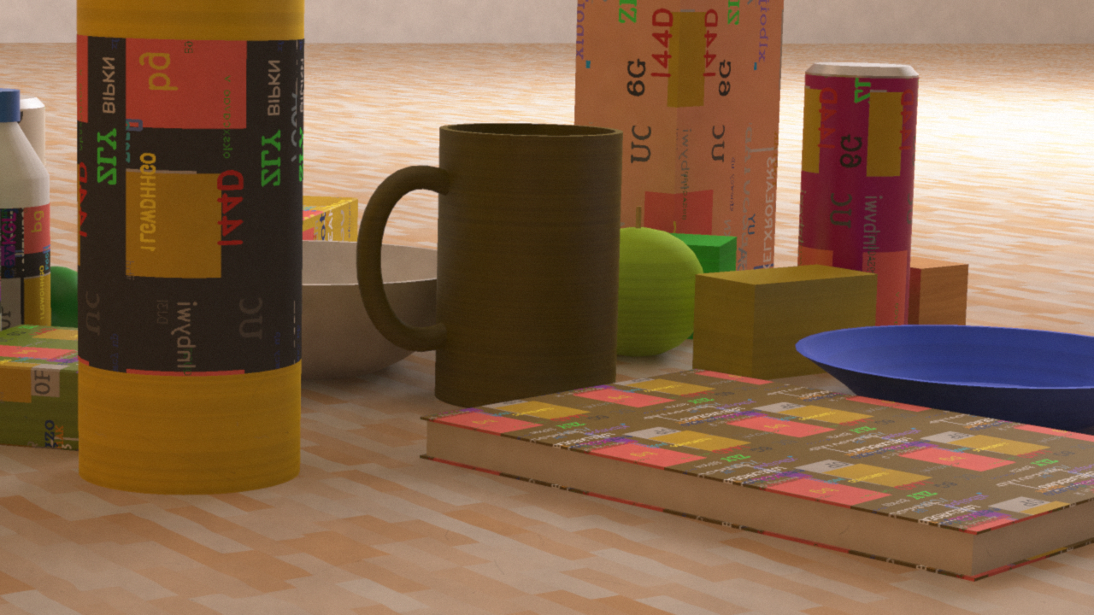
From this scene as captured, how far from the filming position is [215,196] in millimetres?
769

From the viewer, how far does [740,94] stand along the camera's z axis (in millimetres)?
1219

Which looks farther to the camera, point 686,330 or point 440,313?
point 686,330

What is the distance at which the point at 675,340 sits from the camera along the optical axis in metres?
1.07

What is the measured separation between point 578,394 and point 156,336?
18.9 centimetres

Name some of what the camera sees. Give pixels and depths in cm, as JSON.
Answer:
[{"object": "plate", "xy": [966, 366], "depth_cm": 102.1}, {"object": "can", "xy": [861, 175], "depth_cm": 108.9}]

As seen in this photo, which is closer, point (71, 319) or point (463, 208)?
point (463, 208)

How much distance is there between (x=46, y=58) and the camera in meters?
3.99

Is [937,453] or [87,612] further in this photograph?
[937,453]

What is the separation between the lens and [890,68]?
3.567ft

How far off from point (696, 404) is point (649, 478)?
0.11 metres

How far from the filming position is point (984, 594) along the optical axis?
68.1cm

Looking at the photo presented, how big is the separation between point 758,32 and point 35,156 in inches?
15.91

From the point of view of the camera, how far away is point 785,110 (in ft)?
9.90

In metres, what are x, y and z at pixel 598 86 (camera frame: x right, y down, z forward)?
(0.026, -0.112, 1.199)

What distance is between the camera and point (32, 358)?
0.86m

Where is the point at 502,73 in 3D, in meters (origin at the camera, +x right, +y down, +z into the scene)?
(-0.073, -0.384, 3.864)

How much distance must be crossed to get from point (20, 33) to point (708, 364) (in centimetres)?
381.4
